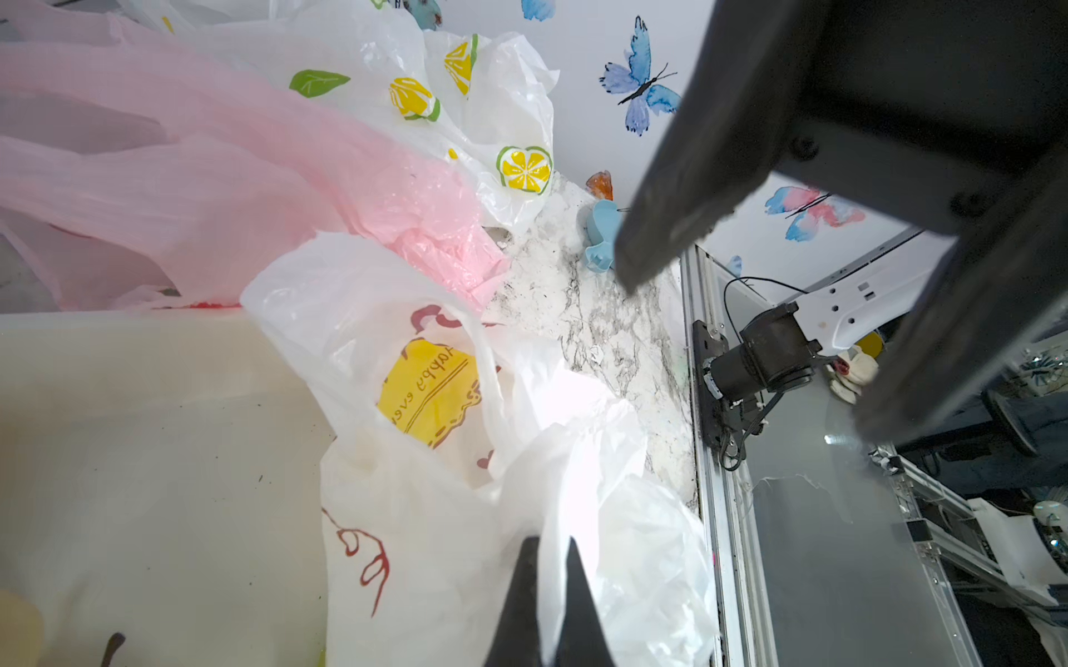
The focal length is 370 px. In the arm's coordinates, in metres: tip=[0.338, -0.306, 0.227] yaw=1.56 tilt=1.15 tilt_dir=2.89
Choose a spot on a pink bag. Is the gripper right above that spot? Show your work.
Pink bag: at (172, 170)
Spot straight below the gripper: (388, 595)
Offset right in the image ≈ -0.142 m
Offset up in the image ≈ 0.129 m
Image right, in the arm's axes = (cos(yaw), sin(yaw)) = (cos(1.56), sin(1.56)) = (0.011, 1.000)
Image up, in the arm's axes = (-sin(yaw), cos(yaw)) = (-1.000, 0.011)
Move = offset right · image right + offset up · image up = -0.142 · (0.011, 1.000) + 0.129 · (-1.000, 0.011) = (-0.131, -0.141) m
Target = tip + move = (0.338, -0.306) + (-0.131, -0.141) = (0.207, -0.447) m
Distance to move = √((-0.131)² + (-0.141)²) = 0.192 m
Lined up (within 0.02 m)? 0.192 ≥ 0.02, so no
